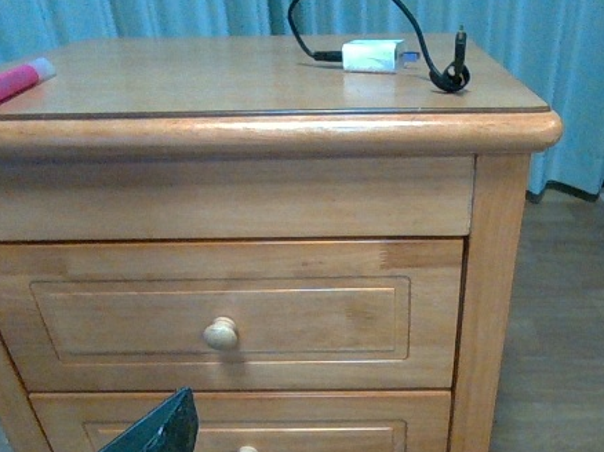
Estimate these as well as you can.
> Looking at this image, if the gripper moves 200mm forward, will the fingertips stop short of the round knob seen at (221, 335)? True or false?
true
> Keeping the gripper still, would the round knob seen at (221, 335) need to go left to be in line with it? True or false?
false
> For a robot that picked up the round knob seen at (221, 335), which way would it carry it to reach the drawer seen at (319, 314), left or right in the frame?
right
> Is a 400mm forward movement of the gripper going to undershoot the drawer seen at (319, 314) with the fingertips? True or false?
false
